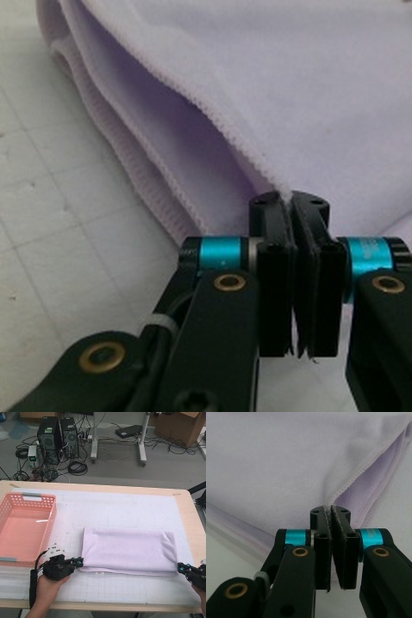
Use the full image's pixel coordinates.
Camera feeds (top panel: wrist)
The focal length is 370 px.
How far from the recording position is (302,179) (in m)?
0.160

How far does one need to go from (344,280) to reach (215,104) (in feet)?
0.215

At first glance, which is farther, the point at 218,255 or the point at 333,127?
the point at 333,127

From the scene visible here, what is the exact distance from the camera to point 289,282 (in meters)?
0.078

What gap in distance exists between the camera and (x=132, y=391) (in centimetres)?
5.5

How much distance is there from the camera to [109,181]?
0.472 feet

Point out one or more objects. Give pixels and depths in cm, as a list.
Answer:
- towel [332, 104]: 20.1 cm

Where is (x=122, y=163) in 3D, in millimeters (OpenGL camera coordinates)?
(-31, 16, -145)

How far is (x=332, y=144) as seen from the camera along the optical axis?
179 millimetres

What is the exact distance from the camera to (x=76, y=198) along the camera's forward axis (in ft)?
0.450

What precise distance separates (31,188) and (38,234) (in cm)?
1.9

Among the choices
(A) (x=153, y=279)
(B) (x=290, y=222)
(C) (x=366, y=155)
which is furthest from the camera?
(C) (x=366, y=155)

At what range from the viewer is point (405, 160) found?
187 mm

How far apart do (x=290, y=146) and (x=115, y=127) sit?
0.078 m

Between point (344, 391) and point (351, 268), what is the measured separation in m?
0.065

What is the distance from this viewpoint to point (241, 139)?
105 mm

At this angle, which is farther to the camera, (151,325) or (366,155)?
(366,155)

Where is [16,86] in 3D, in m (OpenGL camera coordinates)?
(-0.077, 0.049, -0.163)
